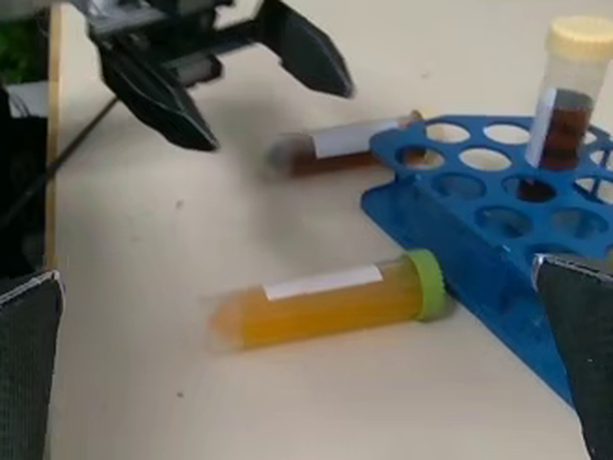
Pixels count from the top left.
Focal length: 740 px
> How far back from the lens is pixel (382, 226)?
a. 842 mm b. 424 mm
b. 424 mm
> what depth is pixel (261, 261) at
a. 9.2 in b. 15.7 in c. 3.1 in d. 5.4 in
b. 15.7 in
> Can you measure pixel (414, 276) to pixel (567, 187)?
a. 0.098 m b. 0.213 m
a. 0.098 m
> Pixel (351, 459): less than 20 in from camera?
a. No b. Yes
b. Yes
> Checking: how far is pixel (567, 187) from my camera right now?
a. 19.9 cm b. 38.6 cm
b. 38.6 cm
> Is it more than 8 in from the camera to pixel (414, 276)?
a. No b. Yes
b. Yes
